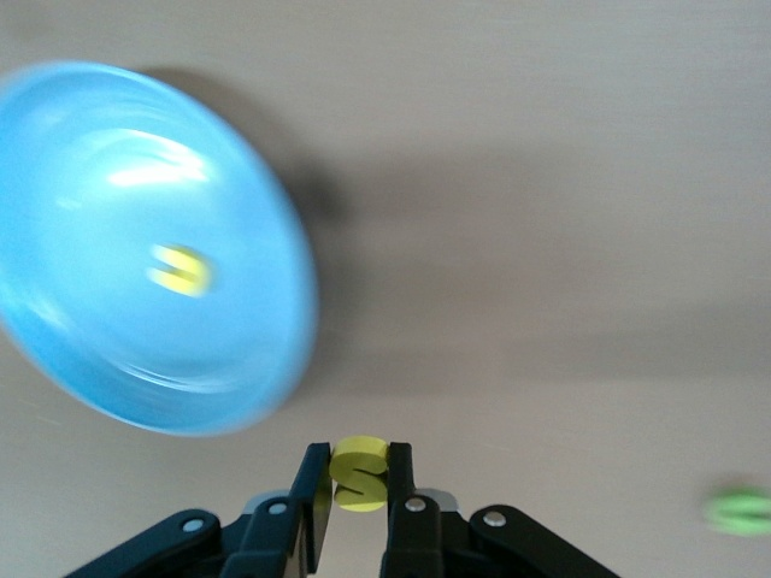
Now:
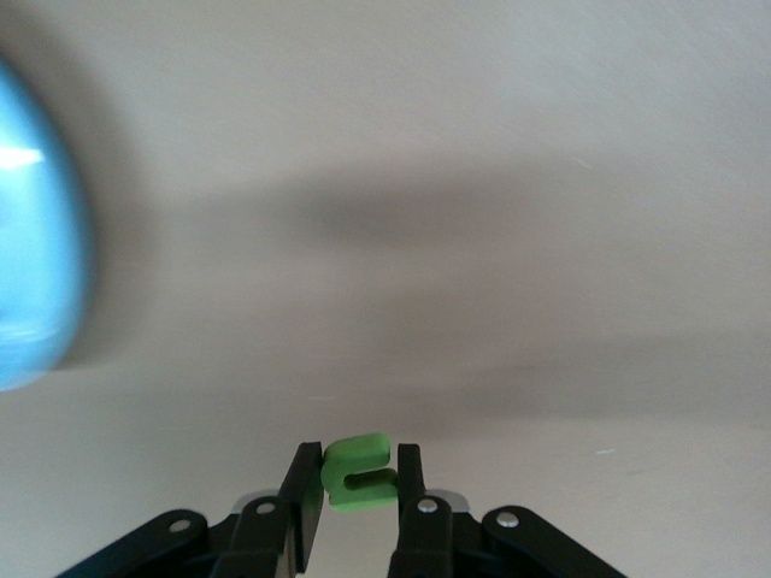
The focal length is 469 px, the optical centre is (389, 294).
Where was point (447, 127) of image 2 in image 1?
[661, 245]
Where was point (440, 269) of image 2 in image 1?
[631, 352]
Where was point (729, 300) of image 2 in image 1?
out of view
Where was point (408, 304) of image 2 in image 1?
[597, 378]
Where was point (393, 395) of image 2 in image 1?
[566, 449]
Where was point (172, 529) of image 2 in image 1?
on the gripper
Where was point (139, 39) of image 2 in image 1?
[392, 153]
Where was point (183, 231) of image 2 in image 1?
[398, 308]
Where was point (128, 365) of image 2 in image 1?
[314, 412]
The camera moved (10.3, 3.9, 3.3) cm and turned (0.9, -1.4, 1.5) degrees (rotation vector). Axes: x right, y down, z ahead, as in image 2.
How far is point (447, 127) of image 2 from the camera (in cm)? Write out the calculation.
Match in image 1: (661, 245)
Lens distortion: small
With the camera's turn undone = (661, 245) rotated by (-0.9, 1.4, -1.5) degrees = (675, 244)
Parallax in x = 675 − 447 = 228 px
Pixels from centre = 675 − 389 = 286 px
Depth = (focal length × move right − pixels from centre × move ahead) ÷ parallax = (469 × 10.3 − 286 × 3.3) ÷ 228 = (4830.7 − 943.8) ÷ 228 = 3886.9 ÷ 228 = 17.0 cm
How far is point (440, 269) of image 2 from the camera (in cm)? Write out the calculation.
Match in image 1: (631, 352)
Lens distortion: small
With the camera's turn undone = (631, 352) rotated by (-0.9, 1.4, -1.5) degrees = (648, 354)
Parallax in x = 648 − 440 = 208 px
Pixels from centre = 648 − 389 = 259 px
Depth = (focal length × move right − pixels from centre × move ahead) ÷ parallax = (469 × 10.3 − 259 × 3.3) ÷ 208 = (4830.7 − 854.7) ÷ 208 = 3976 ÷ 208 = 19.1 cm
